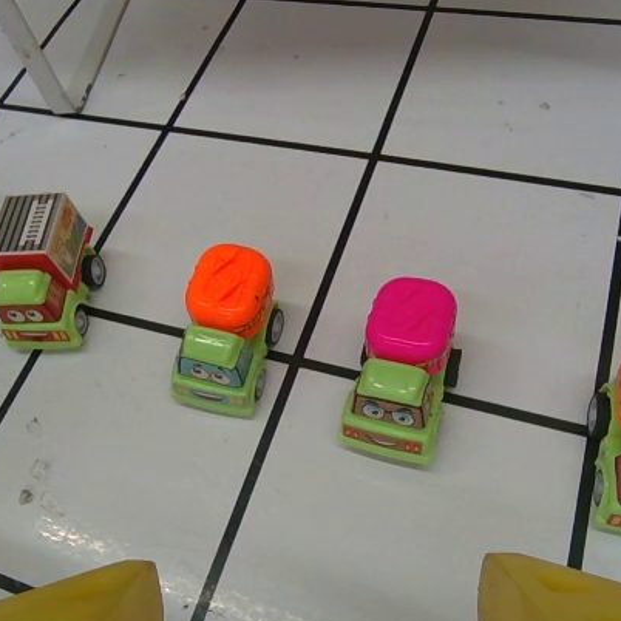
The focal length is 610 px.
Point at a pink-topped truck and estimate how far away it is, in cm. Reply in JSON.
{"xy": [391, 416], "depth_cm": 17.8}
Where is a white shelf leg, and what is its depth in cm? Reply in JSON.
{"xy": [65, 102], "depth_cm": 28.9}
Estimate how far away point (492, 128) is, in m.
0.254
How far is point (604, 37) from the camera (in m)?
0.270
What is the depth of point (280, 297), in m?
0.231
